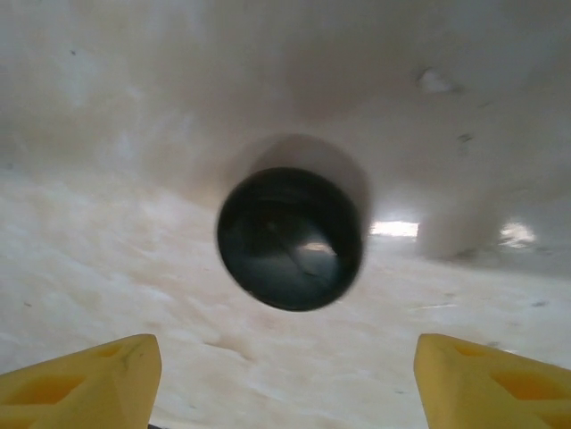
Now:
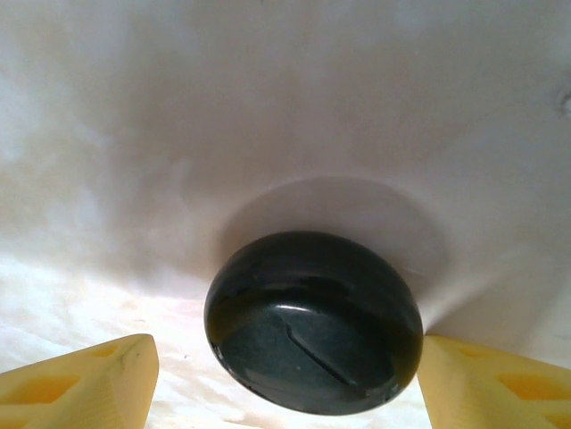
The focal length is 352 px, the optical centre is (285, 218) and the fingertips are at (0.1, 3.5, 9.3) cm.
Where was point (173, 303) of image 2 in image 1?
[175, 226]
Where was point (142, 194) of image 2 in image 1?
[161, 136]
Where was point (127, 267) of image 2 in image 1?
[145, 195]
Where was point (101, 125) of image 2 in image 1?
[140, 84]
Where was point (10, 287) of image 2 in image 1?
[55, 211]
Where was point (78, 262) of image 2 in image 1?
[111, 190]
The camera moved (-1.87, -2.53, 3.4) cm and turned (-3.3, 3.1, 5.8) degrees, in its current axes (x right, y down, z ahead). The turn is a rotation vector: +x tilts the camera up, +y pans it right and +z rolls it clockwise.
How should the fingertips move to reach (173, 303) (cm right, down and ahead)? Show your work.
Match in image 1: (175, 226)
Lens distortion: small
Without the rotation = (175, 226) rotated by (3.3, -3.1, -5.8) degrees = (154, 218)
Parallax in y = 218 − 303 = -85 px
Pixels from centre = 218 − 218 = 0 px
Depth = (focal length × move down − pixels from centre × move ahead) / parallax = (352 × (-2.53) − 0 × 3.4) / (-85) = (-890.56 − 0) / (-85) = -890.56 / (-85) = 10.5 cm
Right of the camera = (x − centre x) × depth / focal length = (173 − 285) × 10.5 / 352 = -3.3 cm
Down from the camera = (y − centre y) × depth / focal length = (303 − 218) × 10.5 / 352 = 2.5 cm
From the fingertips = (right, down, depth) − fingertips = (-3.3, 2.5, 10.5) − (0.1, 3.5, 9.3) = (-3.4, -1.0, 1.2) cm
Would closing now pinch that exact spot? maybe
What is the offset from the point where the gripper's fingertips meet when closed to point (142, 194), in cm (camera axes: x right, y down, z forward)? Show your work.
Match in image 1: (161, 136)
Lens distortion: small
Without the rotation = (161, 136) rotated by (3.3, -3.1, -5.8) degrees = (128, 127)
Parallax in y = 127 − 194 = -67 px
Pixels from centre = 127 − 218 = -91 px
Depth = (focal length × move down − pixels from centre × move ahead) / parallax = (352 × (-2.53) − (-91) × 3.4) / (-67) = (-890.56 − (-309.4)) / (-67) = -581.16 / (-67) = 8.7 cm
Right of the camera = (x − centre x) × depth / focal length = (142 − 285) × 8.7 / 352 = -3.5 cm
Down from the camera = (y − centre y) × depth / focal length = (194 − 218) × 8.7 / 352 = -0.6 cm
From the fingertips = (right, down, depth) − fingertips = (-3.5, -0.6, 8.7) − (0.1, 3.5, 9.3) = (-3.6, -4.1, -0.6) cm
Would closing now pinch that exact spot? no
